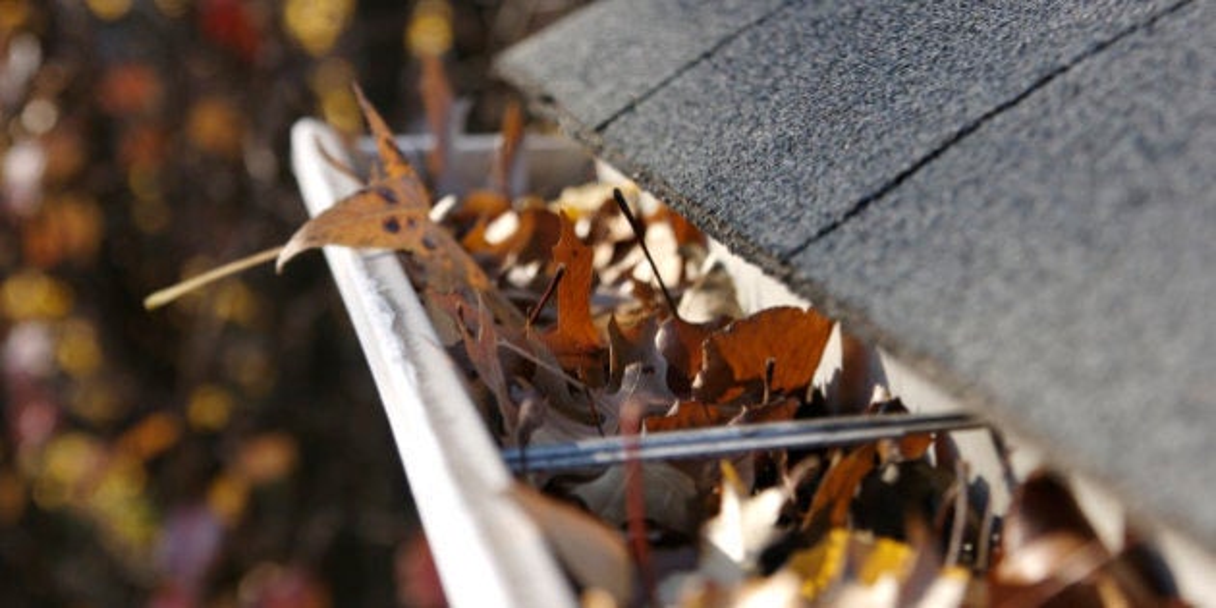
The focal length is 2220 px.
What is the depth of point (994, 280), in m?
0.504
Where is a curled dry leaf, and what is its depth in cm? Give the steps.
Position in the image: (390, 232)
Opposite edges: (315, 217), (487, 278)
Span in the image = sqrt((487 - 315)**2 + (278 - 217)**2) = 182 px
Actual span ~ 5.5 cm
Distance from the camera = focal length * actual span / span in the image = 2220 * 5.5 / 182 = 67.1 cm
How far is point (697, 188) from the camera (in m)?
0.609
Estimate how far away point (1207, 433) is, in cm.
45.8
